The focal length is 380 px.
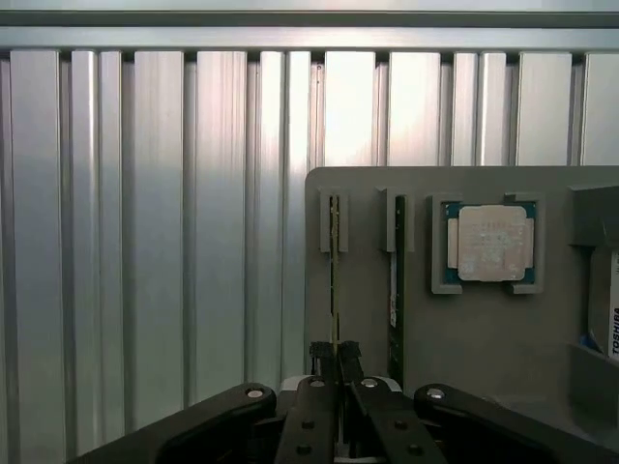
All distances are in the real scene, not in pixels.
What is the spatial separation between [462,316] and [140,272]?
20.4cm

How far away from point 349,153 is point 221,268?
0.11m

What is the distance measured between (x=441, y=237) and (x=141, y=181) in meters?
0.19

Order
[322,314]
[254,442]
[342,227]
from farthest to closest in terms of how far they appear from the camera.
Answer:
[322,314] → [342,227] → [254,442]

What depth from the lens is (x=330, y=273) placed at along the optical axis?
229 millimetres

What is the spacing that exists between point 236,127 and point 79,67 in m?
0.11

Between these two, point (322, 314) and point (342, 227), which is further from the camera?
point (322, 314)

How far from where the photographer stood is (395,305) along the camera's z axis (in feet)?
0.71

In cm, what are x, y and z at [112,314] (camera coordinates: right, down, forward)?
(-12.7, 5.1, 24.6)

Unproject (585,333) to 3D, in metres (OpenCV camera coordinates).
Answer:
(0.168, 0.059, 0.229)

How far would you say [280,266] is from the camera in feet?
0.79

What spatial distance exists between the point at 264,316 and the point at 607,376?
195 mm

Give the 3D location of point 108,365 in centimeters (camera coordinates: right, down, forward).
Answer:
(-13.1, 8.5, 24.8)

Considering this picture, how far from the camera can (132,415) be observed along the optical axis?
0.25 metres

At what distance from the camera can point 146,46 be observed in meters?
0.24

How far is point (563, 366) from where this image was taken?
23.1 centimetres

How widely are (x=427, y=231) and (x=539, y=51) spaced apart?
0.13m

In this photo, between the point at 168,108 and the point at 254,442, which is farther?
the point at 168,108

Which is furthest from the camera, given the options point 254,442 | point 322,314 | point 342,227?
point 322,314

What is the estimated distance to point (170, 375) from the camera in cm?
24.6

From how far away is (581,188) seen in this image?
22.5 cm

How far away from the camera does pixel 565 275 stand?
0.749 feet

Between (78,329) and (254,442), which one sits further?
(78,329)
